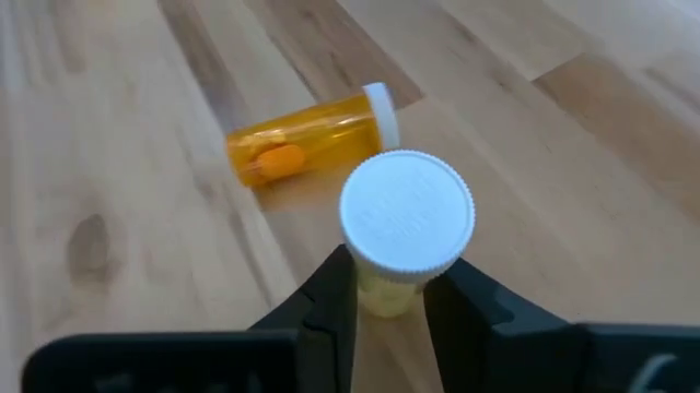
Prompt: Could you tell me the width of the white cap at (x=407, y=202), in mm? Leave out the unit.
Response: 26

